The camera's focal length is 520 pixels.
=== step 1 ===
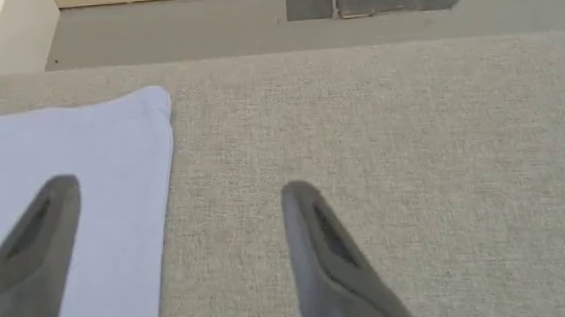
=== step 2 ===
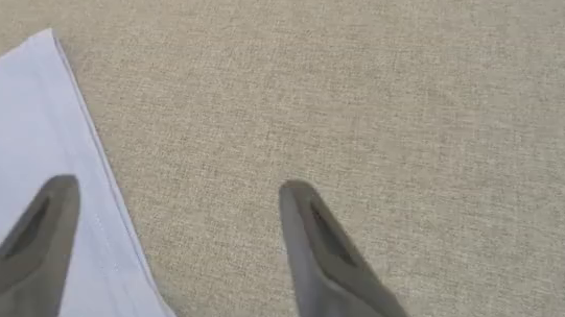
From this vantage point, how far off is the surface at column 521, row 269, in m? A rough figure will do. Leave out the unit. 0.23
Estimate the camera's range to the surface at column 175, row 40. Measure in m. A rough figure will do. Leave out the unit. 0.32
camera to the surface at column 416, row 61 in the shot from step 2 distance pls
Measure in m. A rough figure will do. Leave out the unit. 0.30
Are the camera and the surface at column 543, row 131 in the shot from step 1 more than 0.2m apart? Yes.
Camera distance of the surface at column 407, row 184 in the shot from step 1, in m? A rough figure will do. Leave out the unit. 0.28
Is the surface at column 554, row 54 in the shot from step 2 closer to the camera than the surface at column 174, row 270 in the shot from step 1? No.
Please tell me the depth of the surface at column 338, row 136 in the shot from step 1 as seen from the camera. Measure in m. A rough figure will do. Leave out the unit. 0.30
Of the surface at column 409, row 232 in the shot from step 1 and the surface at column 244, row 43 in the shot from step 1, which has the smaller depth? surface at column 409, row 232 in the shot from step 1
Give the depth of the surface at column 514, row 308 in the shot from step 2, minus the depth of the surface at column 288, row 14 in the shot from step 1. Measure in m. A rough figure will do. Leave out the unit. -0.61
